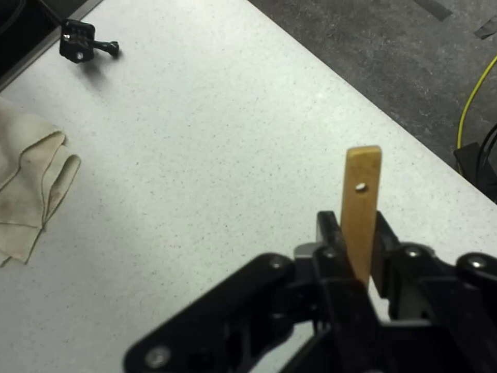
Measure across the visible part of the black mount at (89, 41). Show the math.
Real size ≈ 4.4 cm
Endpoints: (88, 60), (91, 24)
Size in the image = √((91 − 88)² + (60 − 24)²) = 36 px
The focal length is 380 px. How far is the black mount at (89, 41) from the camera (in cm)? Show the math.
Distance = focal length × real size ÷ size in the image = 380 × 4.4 ÷ 36 = 46.4 cm
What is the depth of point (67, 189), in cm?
42.5
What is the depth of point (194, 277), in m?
0.36
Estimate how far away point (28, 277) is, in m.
0.41
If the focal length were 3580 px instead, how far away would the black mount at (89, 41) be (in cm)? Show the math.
Distance = focal length × real size ÷ size in the image = 3580 × 4.4 ÷ 36 = 437.6 cm
